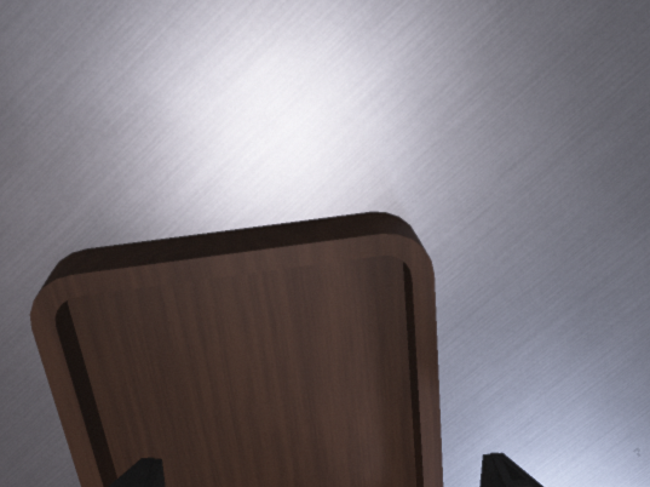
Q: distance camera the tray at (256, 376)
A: about 16 centimeters
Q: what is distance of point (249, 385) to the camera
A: about 16 centimeters
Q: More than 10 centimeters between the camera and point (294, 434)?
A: yes
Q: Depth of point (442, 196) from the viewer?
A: about 15 centimeters
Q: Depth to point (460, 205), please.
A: about 15 centimeters
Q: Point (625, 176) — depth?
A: about 15 centimeters
